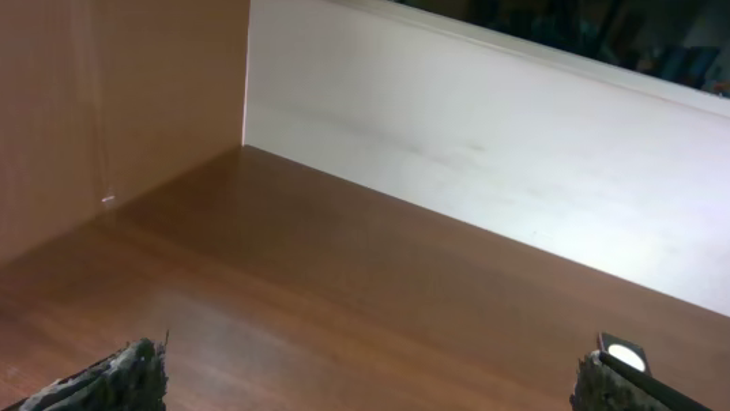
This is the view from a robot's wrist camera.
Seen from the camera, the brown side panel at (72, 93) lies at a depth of 600 millimetres.
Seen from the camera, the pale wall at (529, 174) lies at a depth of 896 millimetres.
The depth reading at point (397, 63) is 891 millimetres.
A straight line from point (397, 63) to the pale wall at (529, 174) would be 351 millimetres long.
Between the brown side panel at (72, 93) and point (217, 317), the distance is 356 millimetres.
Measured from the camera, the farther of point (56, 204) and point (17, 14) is point (56, 204).
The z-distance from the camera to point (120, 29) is 643 millimetres.
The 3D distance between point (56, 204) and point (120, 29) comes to 263 millimetres.
